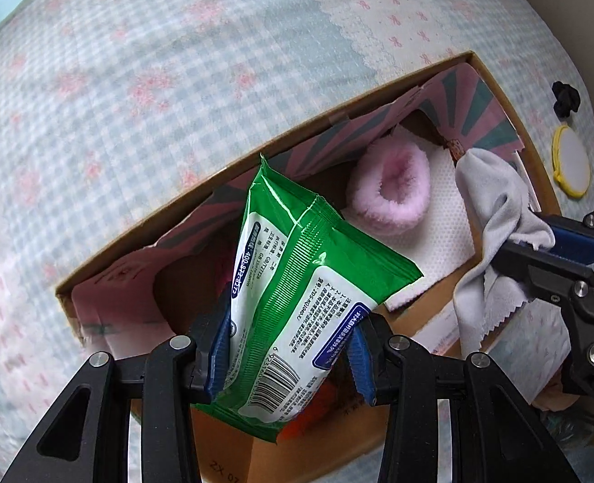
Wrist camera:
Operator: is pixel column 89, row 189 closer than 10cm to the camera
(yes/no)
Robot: no
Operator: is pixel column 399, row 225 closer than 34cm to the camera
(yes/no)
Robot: yes
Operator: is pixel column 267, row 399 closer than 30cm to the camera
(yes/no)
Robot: yes
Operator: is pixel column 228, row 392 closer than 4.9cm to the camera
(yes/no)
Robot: no
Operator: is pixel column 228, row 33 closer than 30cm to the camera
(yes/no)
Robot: yes
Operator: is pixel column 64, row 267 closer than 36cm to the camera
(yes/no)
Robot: yes
